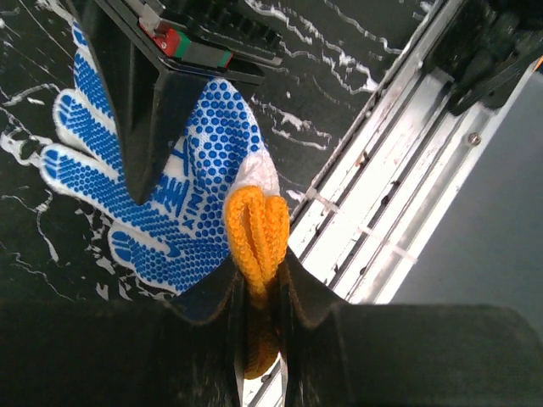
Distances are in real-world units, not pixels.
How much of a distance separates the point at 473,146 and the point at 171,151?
232 mm

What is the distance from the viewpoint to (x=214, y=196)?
0.509 ft

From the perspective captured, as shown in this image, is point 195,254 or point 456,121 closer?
point 195,254

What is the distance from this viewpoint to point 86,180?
0.704 ft

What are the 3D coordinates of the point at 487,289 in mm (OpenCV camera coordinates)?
(169, 63, 249)

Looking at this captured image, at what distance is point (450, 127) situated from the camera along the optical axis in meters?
0.261

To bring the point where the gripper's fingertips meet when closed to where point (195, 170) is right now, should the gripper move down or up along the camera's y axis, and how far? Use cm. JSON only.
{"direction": "up", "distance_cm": 3.5}

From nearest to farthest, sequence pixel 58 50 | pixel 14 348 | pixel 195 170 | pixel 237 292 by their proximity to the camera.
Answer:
pixel 14 348
pixel 237 292
pixel 195 170
pixel 58 50

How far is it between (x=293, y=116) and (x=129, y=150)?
0.132 metres

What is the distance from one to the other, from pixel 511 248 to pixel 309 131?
0.180m

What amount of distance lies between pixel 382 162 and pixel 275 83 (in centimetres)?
10.2

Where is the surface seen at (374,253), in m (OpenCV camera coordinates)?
(0.082, 0.035, 0.248)

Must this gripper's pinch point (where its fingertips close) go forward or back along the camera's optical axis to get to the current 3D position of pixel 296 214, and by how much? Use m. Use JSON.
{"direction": "forward", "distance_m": 0.097}

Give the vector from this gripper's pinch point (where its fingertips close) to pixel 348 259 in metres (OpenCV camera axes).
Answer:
(0.062, 0.020, 0.097)

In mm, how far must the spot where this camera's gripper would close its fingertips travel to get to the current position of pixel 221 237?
22

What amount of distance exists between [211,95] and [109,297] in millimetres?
167

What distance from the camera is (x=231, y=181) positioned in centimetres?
14.7

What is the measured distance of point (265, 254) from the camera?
0.111 meters

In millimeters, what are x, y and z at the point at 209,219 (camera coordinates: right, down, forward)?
(-27, 6, 162)

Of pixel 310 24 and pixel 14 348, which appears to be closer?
pixel 14 348

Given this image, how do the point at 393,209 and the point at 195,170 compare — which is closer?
the point at 195,170

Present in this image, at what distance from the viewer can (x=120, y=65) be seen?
153mm

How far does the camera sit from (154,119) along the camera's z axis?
5.30 inches

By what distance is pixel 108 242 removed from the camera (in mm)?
233

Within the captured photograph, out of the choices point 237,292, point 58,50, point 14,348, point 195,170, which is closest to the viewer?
point 14,348

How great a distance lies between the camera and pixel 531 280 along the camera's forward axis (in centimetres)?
25.2

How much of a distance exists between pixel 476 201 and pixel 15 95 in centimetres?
35.2
